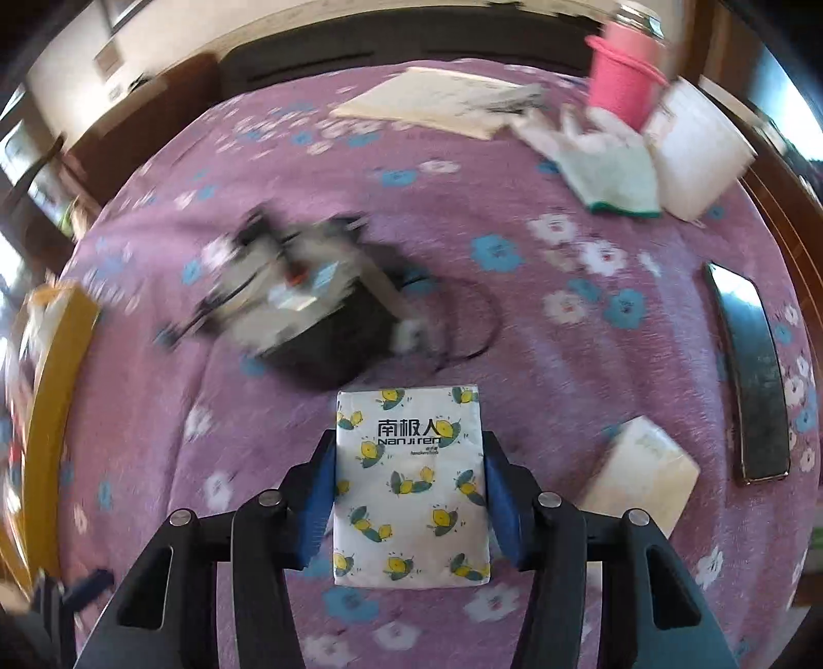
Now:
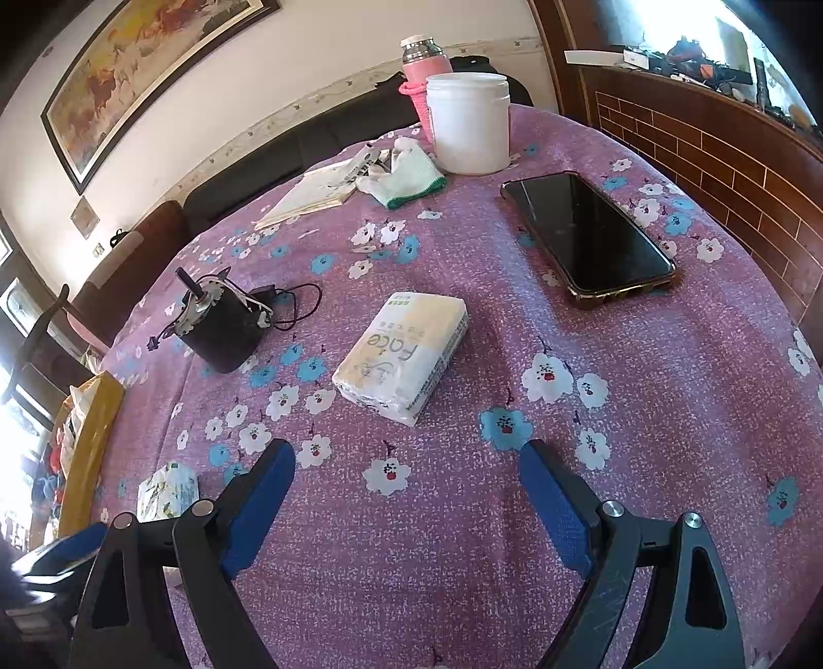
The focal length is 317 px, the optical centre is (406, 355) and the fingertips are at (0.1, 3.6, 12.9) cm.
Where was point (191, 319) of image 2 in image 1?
[271, 311]
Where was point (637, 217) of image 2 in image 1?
[786, 390]
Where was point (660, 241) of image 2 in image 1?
[790, 428]
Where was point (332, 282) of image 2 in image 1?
[515, 305]
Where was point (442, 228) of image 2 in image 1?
[670, 304]
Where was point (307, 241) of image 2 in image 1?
[447, 183]
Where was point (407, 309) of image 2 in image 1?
[661, 468]
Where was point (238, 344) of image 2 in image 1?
[341, 363]
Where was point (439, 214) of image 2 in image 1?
[658, 270]
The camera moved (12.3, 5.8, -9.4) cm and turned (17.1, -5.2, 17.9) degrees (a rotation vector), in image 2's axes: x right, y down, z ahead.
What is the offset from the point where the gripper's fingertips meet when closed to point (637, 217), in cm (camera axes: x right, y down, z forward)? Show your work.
Match in image 1: (786, 390)
Lens distortion: too large to triangulate
Depth by eye: about 16.4 cm
Right of the camera: about 16.4 cm
Down from the camera: about -9.8 cm
Offset = (right, down, depth) - fingertips = (16.4, -9.8, 16.4) - (0.1, 3.6, 12.9) = (16.3, -13.4, 3.5) cm
Between the fingers? no
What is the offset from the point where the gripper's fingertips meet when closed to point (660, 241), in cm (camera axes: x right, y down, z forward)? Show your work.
Match in image 1: (790, 428)
Lens distortion: too large to triangulate
Depth by eye: about 14.6 cm
Right of the camera: about 16.5 cm
Down from the camera: about -7.4 cm
Offset = (right, down, depth) - fingertips = (16.5, -7.4, 14.6) - (0.1, 3.6, 12.9) = (16.4, -11.0, 1.7) cm
Between the fingers? no
